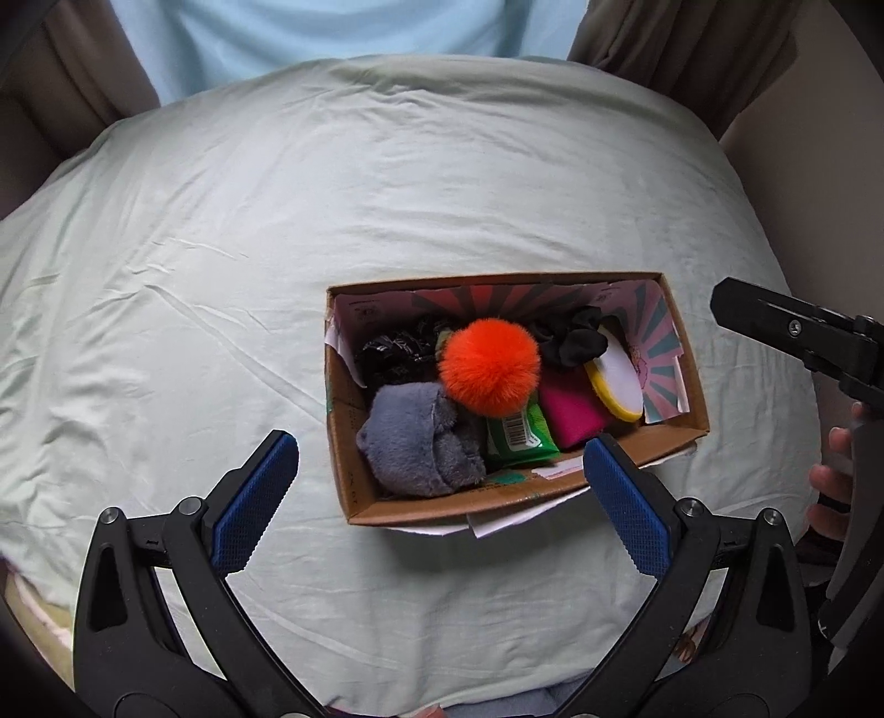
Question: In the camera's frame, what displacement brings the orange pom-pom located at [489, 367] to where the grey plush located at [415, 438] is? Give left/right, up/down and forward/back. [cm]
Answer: left 5.2 cm / down 5.1 cm / back 0.1 cm

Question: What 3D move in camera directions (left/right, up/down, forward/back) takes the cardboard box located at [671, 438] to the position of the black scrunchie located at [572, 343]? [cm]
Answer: left 9.6 cm / up 8.7 cm / forward 2.9 cm

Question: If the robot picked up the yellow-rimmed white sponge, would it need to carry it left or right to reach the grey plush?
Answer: left

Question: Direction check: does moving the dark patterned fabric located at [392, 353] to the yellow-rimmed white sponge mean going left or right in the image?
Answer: right

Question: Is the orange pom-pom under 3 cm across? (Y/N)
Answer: N

